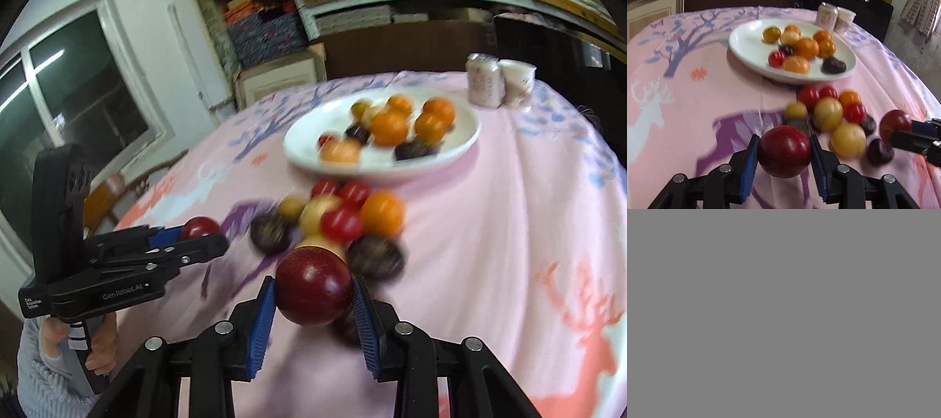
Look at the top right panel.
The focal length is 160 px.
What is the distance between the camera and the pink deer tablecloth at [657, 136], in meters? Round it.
0.15 m
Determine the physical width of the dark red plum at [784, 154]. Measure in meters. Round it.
0.04 m
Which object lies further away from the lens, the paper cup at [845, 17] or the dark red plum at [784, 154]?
the paper cup
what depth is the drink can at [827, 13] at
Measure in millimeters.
415 mm
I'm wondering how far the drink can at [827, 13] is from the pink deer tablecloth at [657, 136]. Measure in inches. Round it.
20 in
